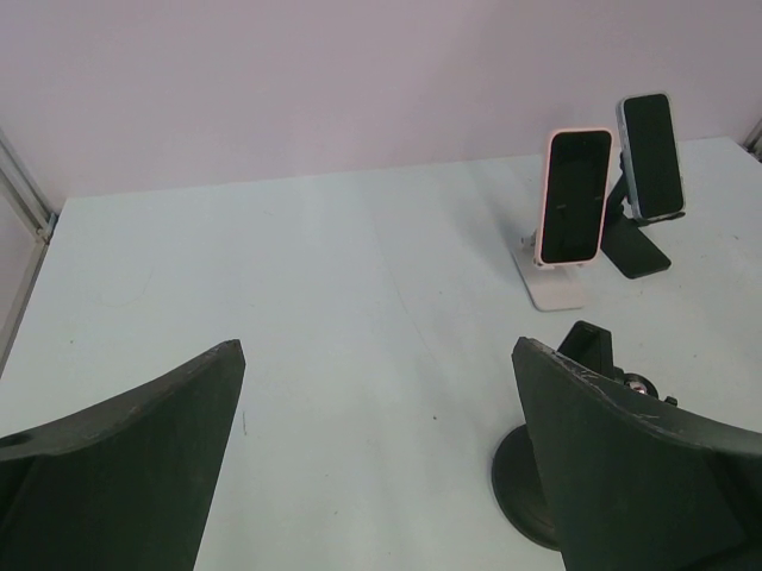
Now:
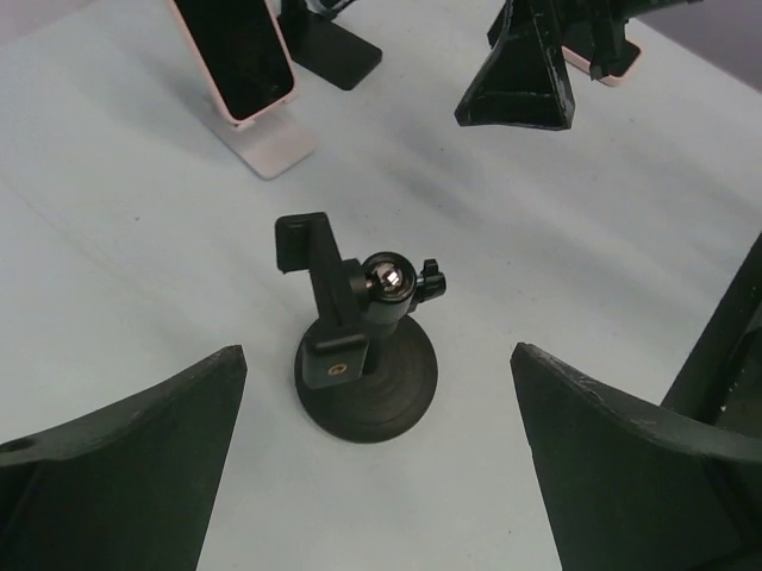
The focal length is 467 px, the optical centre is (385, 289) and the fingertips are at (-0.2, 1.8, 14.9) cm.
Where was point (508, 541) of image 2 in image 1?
out of view
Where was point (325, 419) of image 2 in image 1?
[505, 497]
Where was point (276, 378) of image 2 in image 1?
[483, 447]
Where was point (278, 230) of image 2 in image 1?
[575, 327]
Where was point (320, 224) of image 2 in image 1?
[606, 336]
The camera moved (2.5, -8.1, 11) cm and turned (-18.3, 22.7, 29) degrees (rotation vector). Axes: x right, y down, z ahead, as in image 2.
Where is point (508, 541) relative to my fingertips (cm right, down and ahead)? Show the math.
Match in image 1: out of view, so can't triangulate
Depth: about 33.4 cm
Right of the camera: about 9.0 cm
Down from the camera: about 18.3 cm
Offset = (right, down, depth) - fingertips = (9.0, 18.3, 33.4) - (-0.2, 1.8, 14.9) = (9.2, 16.5, 18.5) cm
If I closed now, would that point be between the fingertips? no
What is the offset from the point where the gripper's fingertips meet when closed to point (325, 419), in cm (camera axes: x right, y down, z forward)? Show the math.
Match in image 1: (505, 497)
Lens distortion: small
Corrected for the turn = (505, 497) rotated by (18.3, -22.7, -29) degrees = (362, 305)
Parallax in y = 305 - 419 = -114 px
Pixels from centre = 305 - 289 = 16 px
Depth = (focal length * move down - pixels from centre * move ahead) / parallax = (467 * (-8.1) - 16 * 11) / (-114) = (-3782.7 - 176) / (-114) = -3958.7 / (-114) = 34.7 cm
Right of the camera = (x - centre x) * depth / focal length = (325 - 385) * 34.7 / 467 = -4.5 cm
Down from the camera = (y - centre y) * depth / focal length = (419 - 289) * 34.7 / 467 = 9.7 cm
Offset = (right, down, depth) - fingertips = (-4.5, 9.7, 34.7) - (-0.2, 1.8, 14.9) = (-4.3, 7.9, 19.8) cm
If I closed now, would that point be between the fingertips? no
